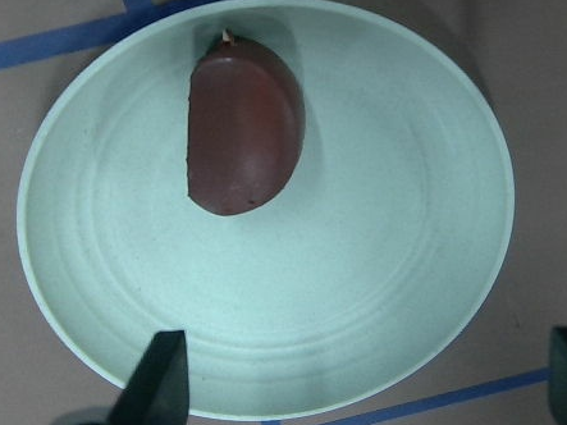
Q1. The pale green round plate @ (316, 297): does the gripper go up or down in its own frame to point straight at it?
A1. It's down.

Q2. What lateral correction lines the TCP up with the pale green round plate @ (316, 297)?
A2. That's 0.6 inches left.

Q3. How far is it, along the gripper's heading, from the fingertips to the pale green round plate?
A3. Close to 4.8 inches.

